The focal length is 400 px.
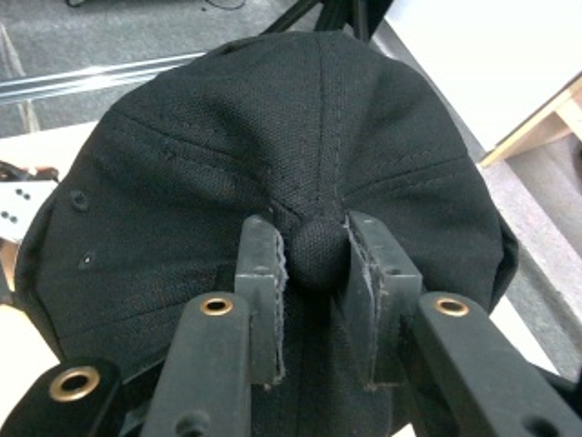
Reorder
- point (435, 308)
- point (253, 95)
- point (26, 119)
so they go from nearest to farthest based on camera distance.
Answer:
point (435, 308) < point (253, 95) < point (26, 119)

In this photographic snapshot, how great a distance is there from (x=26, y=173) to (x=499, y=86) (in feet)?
4.736

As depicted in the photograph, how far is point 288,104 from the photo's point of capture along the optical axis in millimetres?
112

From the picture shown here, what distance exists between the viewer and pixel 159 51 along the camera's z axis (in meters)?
1.384

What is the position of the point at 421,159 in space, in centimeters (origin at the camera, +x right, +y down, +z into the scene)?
(4.3, -2.0, 13.3)

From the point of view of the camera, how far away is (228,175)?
11.4 cm

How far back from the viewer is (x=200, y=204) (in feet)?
0.387

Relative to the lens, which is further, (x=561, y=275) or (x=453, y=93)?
(x=453, y=93)

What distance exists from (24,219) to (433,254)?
0.311 m

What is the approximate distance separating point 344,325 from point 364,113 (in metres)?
0.064

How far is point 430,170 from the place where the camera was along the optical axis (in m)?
0.133

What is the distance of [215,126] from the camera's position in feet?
0.377

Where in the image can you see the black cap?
(255, 164)

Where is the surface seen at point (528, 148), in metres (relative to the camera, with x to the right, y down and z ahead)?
(0.937, -0.277, 1.591)

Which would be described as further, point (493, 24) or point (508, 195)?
point (508, 195)

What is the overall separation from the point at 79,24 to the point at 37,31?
13.6 centimetres

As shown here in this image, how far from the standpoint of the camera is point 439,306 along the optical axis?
0.232 feet

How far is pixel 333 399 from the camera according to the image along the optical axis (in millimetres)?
102
